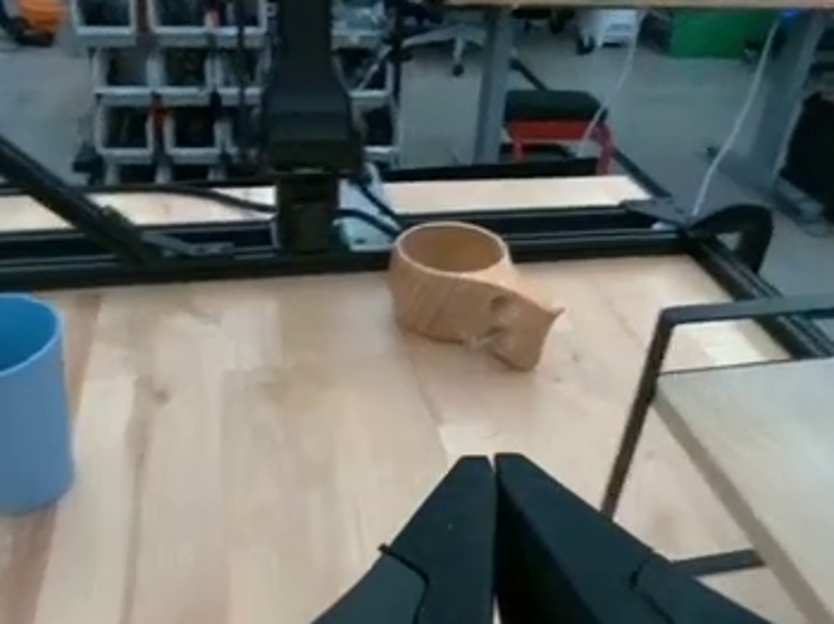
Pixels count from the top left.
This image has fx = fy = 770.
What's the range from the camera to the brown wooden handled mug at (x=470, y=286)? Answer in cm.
Estimated at 55.7 cm.
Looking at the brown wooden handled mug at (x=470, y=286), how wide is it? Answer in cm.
The brown wooden handled mug at (x=470, y=286): about 13.1 cm.
